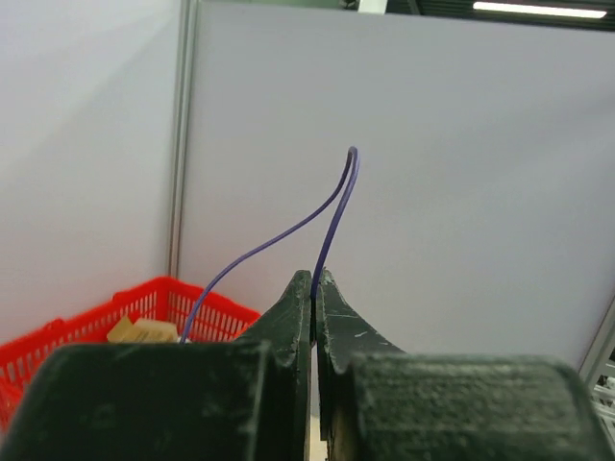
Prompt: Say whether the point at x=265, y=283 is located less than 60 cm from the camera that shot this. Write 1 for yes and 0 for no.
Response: 0

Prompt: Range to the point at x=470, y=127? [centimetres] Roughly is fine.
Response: Looks like 72 cm.

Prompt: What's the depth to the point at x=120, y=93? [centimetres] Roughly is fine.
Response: Roughly 78 cm.

